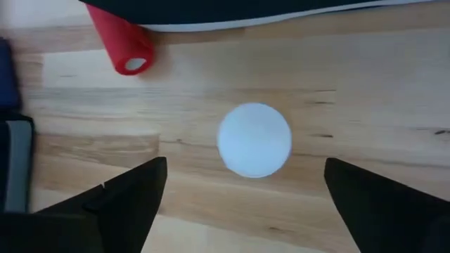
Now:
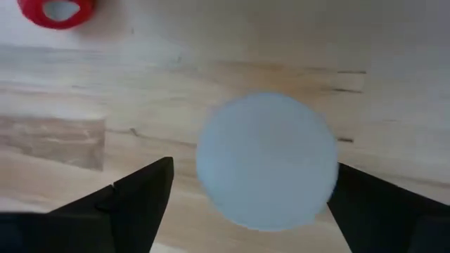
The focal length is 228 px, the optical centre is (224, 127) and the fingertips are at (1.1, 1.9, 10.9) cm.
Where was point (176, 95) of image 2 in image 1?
[208, 113]
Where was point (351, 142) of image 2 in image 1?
[331, 137]
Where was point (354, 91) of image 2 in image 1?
[329, 103]
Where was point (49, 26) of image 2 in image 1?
[127, 74]
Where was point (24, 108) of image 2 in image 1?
[102, 130]
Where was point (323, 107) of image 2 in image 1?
[309, 114]
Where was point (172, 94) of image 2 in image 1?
[206, 113]
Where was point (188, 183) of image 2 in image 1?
[218, 175]
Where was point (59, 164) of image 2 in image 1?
[125, 169]
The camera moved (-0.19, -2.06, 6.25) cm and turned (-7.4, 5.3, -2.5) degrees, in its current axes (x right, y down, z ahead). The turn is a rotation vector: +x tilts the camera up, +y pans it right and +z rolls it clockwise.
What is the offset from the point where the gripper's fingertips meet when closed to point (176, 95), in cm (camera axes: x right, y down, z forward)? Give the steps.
Match in image 1: (208, 113)
Lens distortion: small
Corrected for the turn = (208, 113) rotated by (7.4, -5.3, 2.5) degrees = (187, 82)
Disparity in y = 82 − 95 = -13 px
Pixels from centre = 82 − 127 = -45 px
Depth = (focal length × move down − pixels from centre × move ahead) / disparity = (228 × (-2.06) − (-45) × 6.25) / (-13) = (-469.68 − (-281.25)) / (-13) = -188.43 / (-13) = 14.5 cm
Right of the camera = (x − centre x) × depth / focal length = (176 − 224) × 14.5 / 228 = -3.1 cm
Down from the camera = (y − centre y) × depth / focal length = (95 − 127) × 14.5 / 228 = -2.0 cm
From the fingertips = (right, down, depth) − fingertips = (-3.1, -2.0, 14.5) − (1.1, 1.9, 10.9) = (-4.2, -3.9, 3.6) cm
Between the fingers? no
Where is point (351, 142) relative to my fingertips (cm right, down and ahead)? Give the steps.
Match in image 1: (331, 137)
Lens distortion: small
Corrected for the turn = (331, 137) rotated by (7.4, -5.3, 2.5) degrees = (307, 112)
Disparity in x = 307 − 351 = -44 px
Pixels from centre = 307 − 224 = 83 px
Depth = (focal length × move right − pixels from centre × move ahead) / disparity = (228 × (-0.19) − 83 × 6.25) / (-44) = (-43.32 − 518.75) / (-44) = -562.07 / (-44) = 12.8 cm
Right of the camera = (x − centre x) × depth / focal length = (351 − 224) × 12.8 / 228 = 7.1 cm
Down from the camera = (y − centre y) × depth / focal length = (142 − 127) × 12.8 / 228 = 0.8 cm
From the fingertips = (right, down, depth) − fingertips = (7.1, 0.8, 12.8) − (1.1, 1.9, 10.9) = (6.0, -1.1, 1.9) cm
Between the fingers? no
